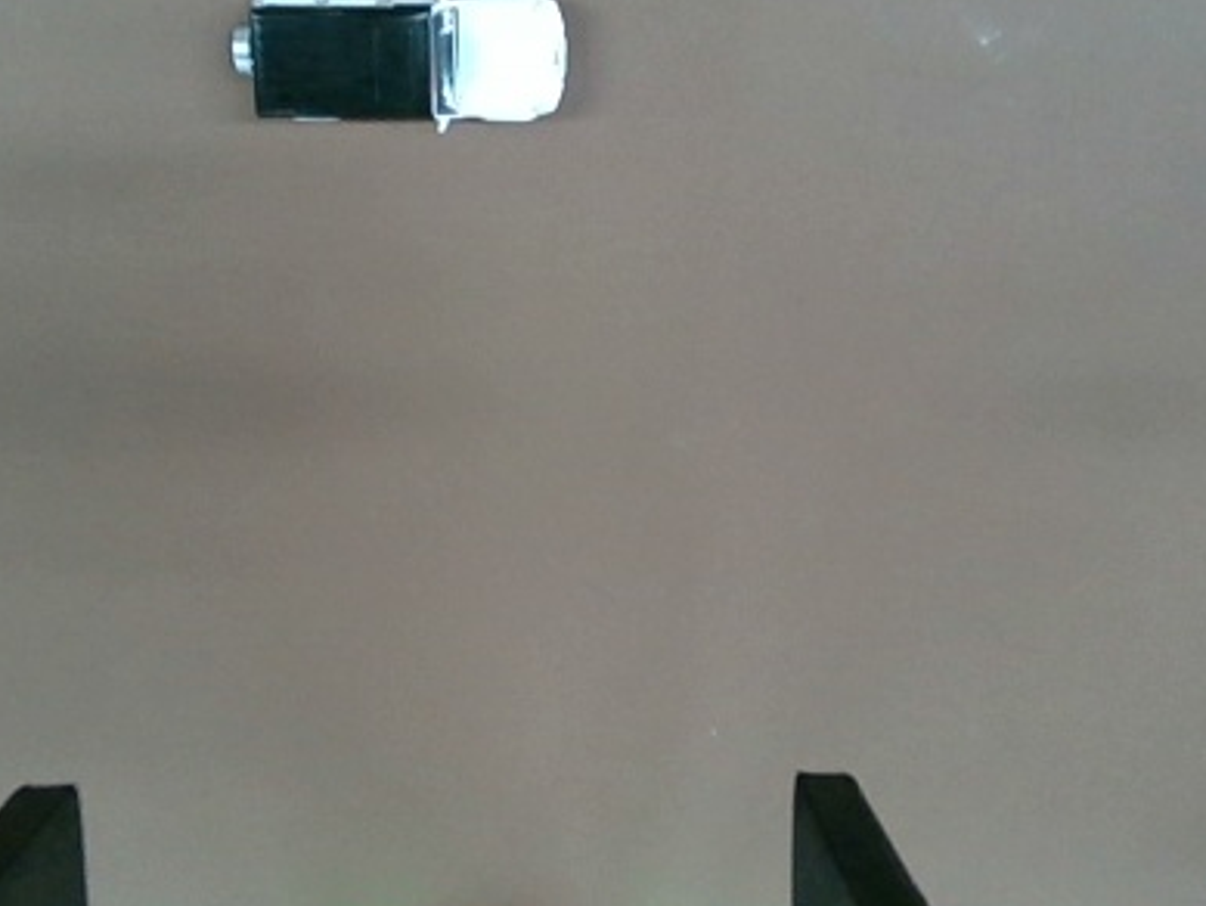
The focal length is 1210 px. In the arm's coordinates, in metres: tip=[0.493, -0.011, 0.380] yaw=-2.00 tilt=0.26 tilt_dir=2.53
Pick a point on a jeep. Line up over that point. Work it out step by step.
Jeep: at (404, 57)
Going straight down, the gripper lands at: (537, 196)
Gap right in the image ≈ -0.051 m
Gap up in the image ≈ 0.065 m
Image right, in the arm's axes = (cos(yaw), sin(yaw)) = (cos(-2.00), sin(-2.00)) = (-0.416, -0.909)
Image up, in the arm's axes = (-sin(yaw), cos(yaw)) = (0.909, -0.416)
Move = gap right × image right + gap up × image up = -0.051 × (-0.416, -0.909) + 0.065 × (0.909, -0.416) = (0.080, 0.019) m
Goal = tip + move = (0.493, -0.011) + (0.080, 0.019) = (0.573, 0.008) m
Distance to move = √(0.080² + 0.019²) = 0.082 m
Lined up before the move (within 0.02 m)? 0.082 ≥ 0.02, so no
